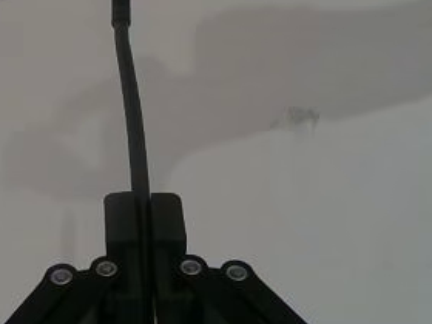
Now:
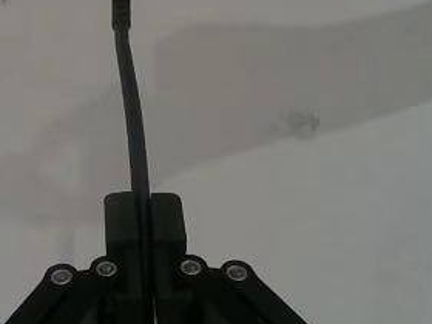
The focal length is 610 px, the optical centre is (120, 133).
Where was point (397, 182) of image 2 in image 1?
[399, 179]
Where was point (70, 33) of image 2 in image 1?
[69, 29]
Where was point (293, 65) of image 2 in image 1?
[294, 61]
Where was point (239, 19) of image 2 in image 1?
[240, 14]
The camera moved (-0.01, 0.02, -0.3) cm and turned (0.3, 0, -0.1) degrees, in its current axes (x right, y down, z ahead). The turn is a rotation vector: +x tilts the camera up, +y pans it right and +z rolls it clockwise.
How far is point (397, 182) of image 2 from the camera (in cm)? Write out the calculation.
In image 1: (399, 179)
Lens distortion: small
With the camera's turn undone = (399, 179) rotated by (-0.3, 0, 0.1) degrees = (399, 183)
Parallax in x = 399 - 397 = 2 px, too small to triangulate
Estimated depth ≈ 33.6 cm
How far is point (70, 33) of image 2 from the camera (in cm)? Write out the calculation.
In image 1: (69, 29)
Lens distortion: small
With the camera's turn undone = (69, 29) rotated by (-0.3, 0, 0.1) degrees = (69, 32)
Parallax in x = 69 - 70 = -1 px, too small to triangulate
Estimated depth ≈ 50.1 cm
